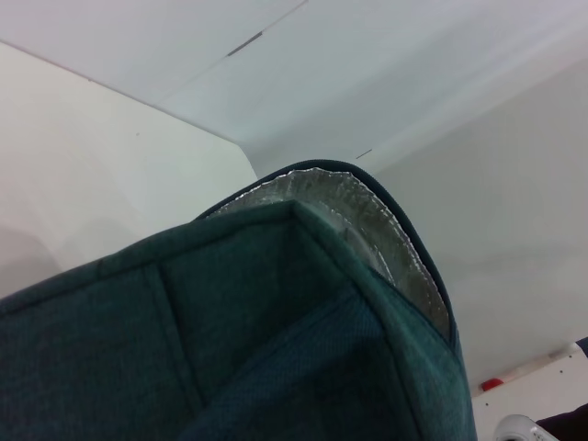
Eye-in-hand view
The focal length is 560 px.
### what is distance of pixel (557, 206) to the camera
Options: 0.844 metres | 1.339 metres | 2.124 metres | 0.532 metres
1.339 metres

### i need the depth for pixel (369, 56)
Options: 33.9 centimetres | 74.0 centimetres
74.0 centimetres

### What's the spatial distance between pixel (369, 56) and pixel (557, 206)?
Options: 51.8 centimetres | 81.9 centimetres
81.9 centimetres

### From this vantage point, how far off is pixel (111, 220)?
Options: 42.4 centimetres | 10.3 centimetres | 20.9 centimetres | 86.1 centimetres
42.4 centimetres

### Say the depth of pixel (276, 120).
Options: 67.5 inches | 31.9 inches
31.9 inches

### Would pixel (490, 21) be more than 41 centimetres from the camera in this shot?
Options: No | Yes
Yes

